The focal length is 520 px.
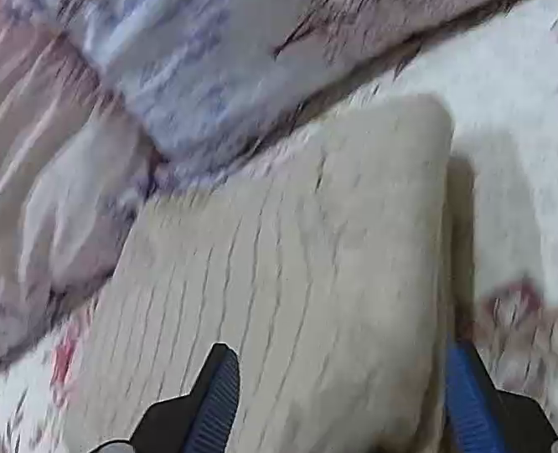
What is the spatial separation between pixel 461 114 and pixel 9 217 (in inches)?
15.87

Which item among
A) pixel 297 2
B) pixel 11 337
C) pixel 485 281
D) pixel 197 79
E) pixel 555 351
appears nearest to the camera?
pixel 555 351

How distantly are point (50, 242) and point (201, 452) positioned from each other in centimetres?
41.4

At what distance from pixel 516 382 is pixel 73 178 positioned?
379mm

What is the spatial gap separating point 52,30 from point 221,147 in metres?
0.18

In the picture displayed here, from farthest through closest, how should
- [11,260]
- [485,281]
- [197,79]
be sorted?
1. [11,260]
2. [197,79]
3. [485,281]

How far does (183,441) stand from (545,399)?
134 millimetres

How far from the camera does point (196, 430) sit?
0.09 m

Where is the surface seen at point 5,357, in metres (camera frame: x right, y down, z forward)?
(-0.375, 0.174, 0.615)

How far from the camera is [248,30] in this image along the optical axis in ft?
1.05

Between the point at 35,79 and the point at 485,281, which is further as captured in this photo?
the point at 35,79

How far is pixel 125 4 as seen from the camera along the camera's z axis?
32.8 centimetres

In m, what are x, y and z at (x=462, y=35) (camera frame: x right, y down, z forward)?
(0.114, -0.123, 0.299)

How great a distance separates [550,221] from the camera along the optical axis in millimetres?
195

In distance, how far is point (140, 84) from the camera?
37.6 centimetres

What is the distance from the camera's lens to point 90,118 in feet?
1.37

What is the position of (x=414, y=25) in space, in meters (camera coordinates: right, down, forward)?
(0.084, -0.129, 0.306)

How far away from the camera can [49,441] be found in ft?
1.29

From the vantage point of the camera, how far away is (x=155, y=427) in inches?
3.56

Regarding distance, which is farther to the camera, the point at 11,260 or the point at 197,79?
the point at 11,260

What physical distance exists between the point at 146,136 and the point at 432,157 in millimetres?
297

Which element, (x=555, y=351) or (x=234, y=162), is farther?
(x=234, y=162)

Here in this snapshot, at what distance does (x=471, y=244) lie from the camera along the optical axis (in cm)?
21.9
